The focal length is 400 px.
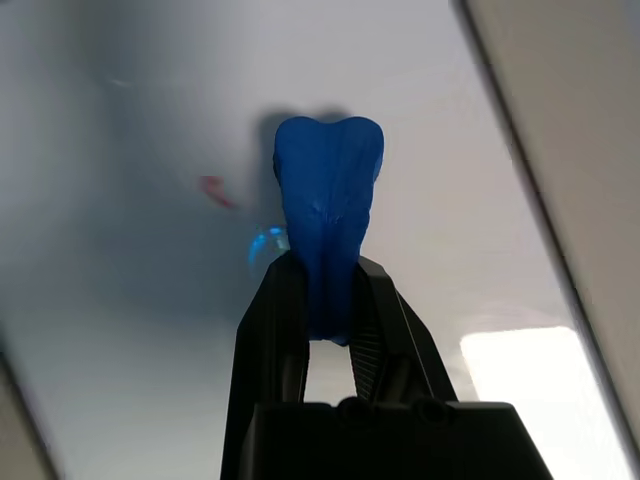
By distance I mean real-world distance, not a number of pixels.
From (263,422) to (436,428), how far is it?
0.088 ft

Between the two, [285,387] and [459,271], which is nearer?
[285,387]

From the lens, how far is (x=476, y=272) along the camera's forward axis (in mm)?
172

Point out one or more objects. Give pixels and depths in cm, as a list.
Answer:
- blue eraser (329,199): 12.3 cm

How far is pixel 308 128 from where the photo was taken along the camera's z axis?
0.427 feet

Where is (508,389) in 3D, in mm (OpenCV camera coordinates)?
(90, 70, 182)

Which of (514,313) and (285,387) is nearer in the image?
(285,387)

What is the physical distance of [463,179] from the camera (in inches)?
6.54

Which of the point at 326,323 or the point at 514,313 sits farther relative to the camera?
the point at 514,313

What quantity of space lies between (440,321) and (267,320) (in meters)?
0.108

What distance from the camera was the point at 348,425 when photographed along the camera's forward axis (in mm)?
61

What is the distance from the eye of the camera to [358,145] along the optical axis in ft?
0.422

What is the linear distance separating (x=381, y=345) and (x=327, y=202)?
1.99 inches

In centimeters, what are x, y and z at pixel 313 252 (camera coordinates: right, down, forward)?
(0.0, 0.4, 11.8)

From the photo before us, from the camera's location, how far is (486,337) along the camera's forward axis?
0.177 m

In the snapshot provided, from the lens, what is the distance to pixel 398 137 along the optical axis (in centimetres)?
16.0

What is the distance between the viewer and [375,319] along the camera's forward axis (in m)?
0.095

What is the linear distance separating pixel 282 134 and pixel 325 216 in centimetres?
3.1
